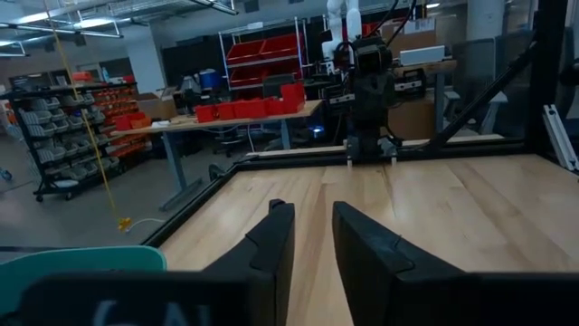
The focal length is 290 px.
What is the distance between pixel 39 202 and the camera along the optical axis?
357.1cm

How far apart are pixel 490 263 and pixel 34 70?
660.9 centimetres

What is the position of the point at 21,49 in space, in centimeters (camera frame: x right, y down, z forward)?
(-445.3, -192.3, 478.4)

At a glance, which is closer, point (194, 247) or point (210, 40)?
point (194, 247)

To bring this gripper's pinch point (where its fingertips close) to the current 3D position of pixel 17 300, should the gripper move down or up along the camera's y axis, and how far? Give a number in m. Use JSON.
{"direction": "down", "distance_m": 0.105}

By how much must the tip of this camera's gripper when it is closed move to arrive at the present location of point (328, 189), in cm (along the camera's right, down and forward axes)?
(7.1, 3.2, 52.7)

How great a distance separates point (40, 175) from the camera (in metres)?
3.47

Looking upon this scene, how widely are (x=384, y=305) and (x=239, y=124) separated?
2296mm

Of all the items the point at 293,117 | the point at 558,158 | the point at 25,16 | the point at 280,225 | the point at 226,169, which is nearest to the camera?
the point at 280,225

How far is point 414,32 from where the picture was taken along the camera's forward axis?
7.650ft

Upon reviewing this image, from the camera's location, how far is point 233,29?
467.3 cm

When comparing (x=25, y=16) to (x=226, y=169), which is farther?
(x=25, y=16)

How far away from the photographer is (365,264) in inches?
2.96

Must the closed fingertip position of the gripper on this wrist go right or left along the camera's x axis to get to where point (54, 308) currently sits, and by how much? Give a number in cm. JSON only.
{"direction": "left", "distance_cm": 3.8}

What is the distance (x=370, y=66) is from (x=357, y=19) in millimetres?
1838

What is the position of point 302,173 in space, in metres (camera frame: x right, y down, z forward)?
(0.029, 0.019, 0.764)

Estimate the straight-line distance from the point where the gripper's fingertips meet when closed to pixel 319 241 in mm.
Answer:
359

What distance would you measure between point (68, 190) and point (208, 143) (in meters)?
2.04

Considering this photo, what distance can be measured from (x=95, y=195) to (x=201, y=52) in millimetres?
2692

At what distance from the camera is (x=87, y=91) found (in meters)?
3.93

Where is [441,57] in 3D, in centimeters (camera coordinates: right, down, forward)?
(105.9, -76.5, 204.6)

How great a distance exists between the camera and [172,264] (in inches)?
17.51

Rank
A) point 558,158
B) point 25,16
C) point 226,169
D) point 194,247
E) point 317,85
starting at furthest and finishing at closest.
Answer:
point 25,16 → point 317,85 → point 226,169 → point 558,158 → point 194,247

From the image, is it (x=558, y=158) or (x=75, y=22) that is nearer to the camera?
(x=558, y=158)

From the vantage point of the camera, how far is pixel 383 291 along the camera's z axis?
6.6 cm

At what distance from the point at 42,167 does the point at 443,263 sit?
179.95 inches

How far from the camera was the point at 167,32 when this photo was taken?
16.133 feet
